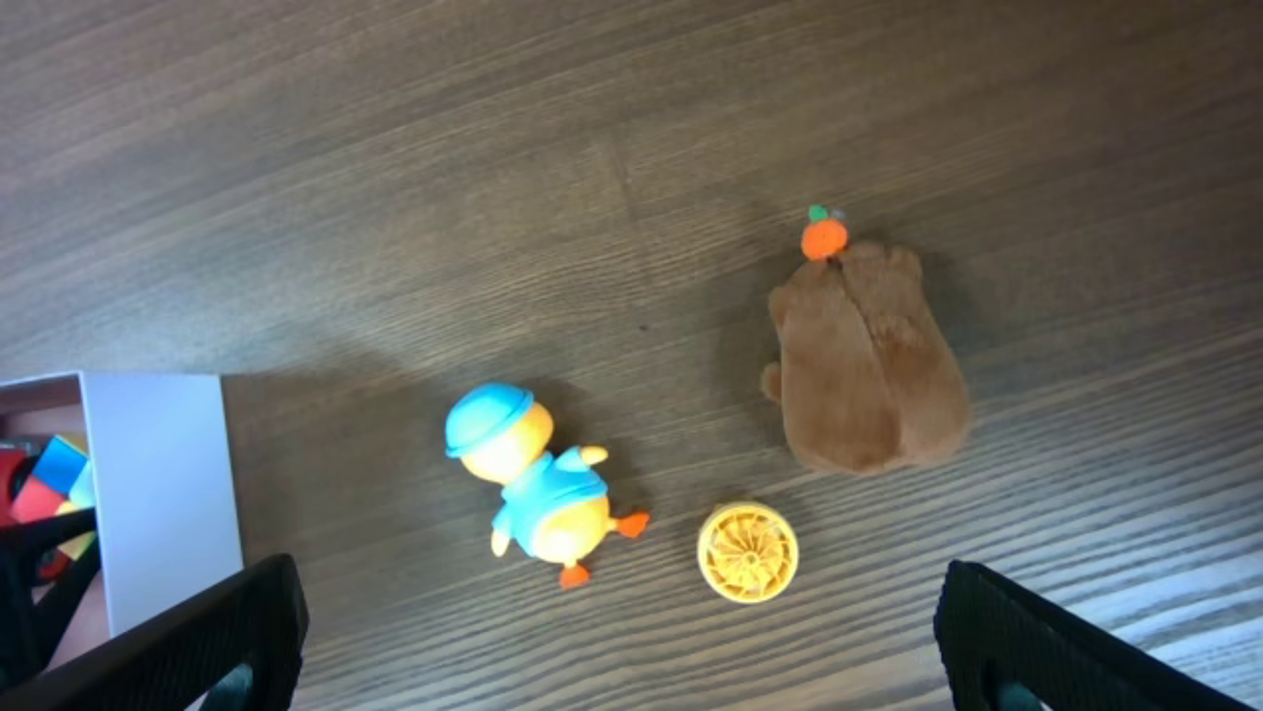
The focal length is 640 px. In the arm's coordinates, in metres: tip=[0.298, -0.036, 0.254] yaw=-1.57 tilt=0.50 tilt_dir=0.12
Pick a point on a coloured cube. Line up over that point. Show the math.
Coloured cube: pixel (36, 502)
Going straight down, the gripper lands at: (656, 450)
Gap right in the picture ≈ -0.329 m
Gap up in the picture ≈ -0.030 m
Picture right, in the arm's axes = (cos(yaw), sin(yaw)) = (cos(-1.57), sin(-1.57)) = (0.001, -1.000)
Picture up, in the arm's axes = (-sin(yaw), cos(yaw)) = (1.000, 0.001)
Move = gap right × picture right + gap up × picture up = -0.329 × (0.001, -1.000) + (-0.030) × (1.000, 0.001) = (-0.030, 0.329) m
New position = tip + move = (0.298, -0.036) + (-0.030, 0.329) = (0.268, 0.293) m
Distance to move = √((-0.030)² + 0.329²) = 0.330 m
Lined up before moving (within 0.02 m)? 0.330 ≥ 0.02, so no
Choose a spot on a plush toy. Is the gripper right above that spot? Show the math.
Plush toy: pixel (865, 384)
Going straight down, the gripper lands at: (656, 450)
Gap right in the picture ≈ 0.090 m
Gap up in the picture ≈ 0.036 m
Picture right, in the arm's axes = (cos(yaw), sin(yaw)) = (cos(-1.57), sin(-1.57)) = (0.001, -1.000)
Picture up, in the arm's axes = (-sin(yaw), cos(yaw)) = (1.000, 0.001)
Move = gap right × picture right + gap up × picture up = 0.090 × (0.001, -1.000) + 0.036 × (1.000, 0.001) = (0.036, -0.090) m
New position = tip + move = (0.298, -0.036) + (0.036, -0.090) = (0.334, -0.126) m
Distance to move = √(0.036² + (-0.090)²) = 0.097 m
Lined up (within 0.02 m)? 0.097 ≥ 0.02, so no
